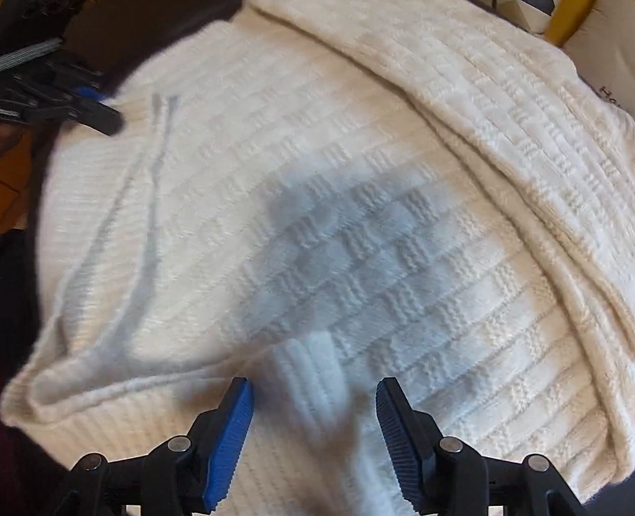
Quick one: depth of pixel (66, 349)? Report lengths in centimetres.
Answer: Its depth is about 14.3 cm.
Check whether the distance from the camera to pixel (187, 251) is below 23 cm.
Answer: Yes
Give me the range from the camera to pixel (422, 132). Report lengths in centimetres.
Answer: Roughly 16.1 cm.
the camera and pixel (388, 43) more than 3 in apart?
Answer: Yes
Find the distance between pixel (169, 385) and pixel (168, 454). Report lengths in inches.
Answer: Straight line: 2.8 in.
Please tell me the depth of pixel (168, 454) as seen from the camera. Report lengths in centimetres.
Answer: Roughly 6.5 cm from the viewpoint.
